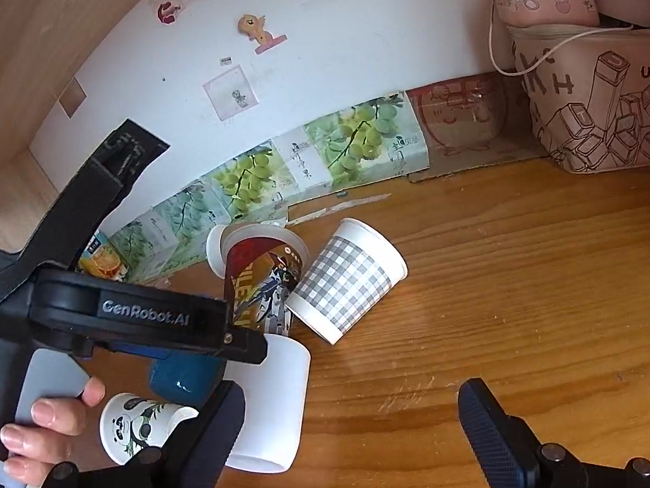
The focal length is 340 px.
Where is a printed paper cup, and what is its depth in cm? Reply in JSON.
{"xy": [358, 266], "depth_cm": 25.2}
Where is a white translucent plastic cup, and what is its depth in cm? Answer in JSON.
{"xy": [266, 447], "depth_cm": 19.3}
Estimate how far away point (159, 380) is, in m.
0.271
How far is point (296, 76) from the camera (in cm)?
40.0
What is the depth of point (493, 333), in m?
0.229
